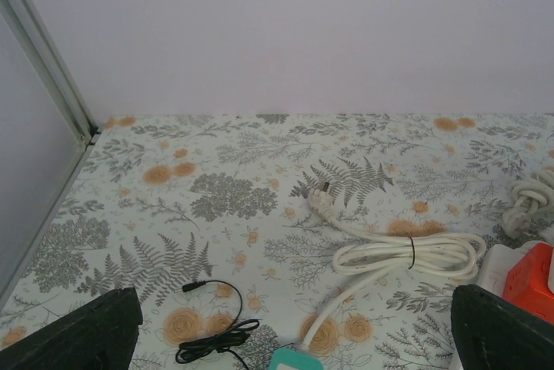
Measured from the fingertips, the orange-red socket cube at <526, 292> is 30.3 centimetres away.
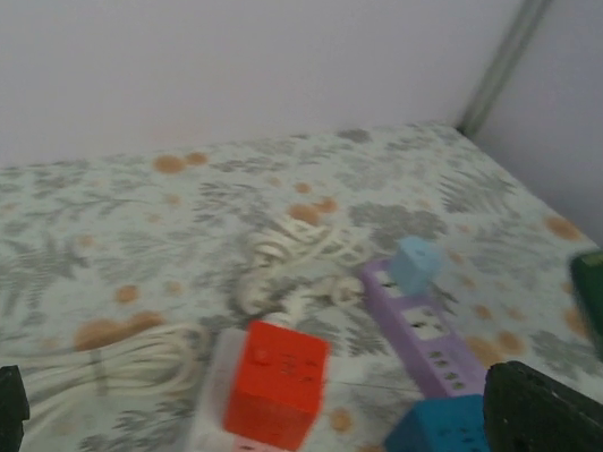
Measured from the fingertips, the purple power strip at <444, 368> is 38.4 centimetres away.
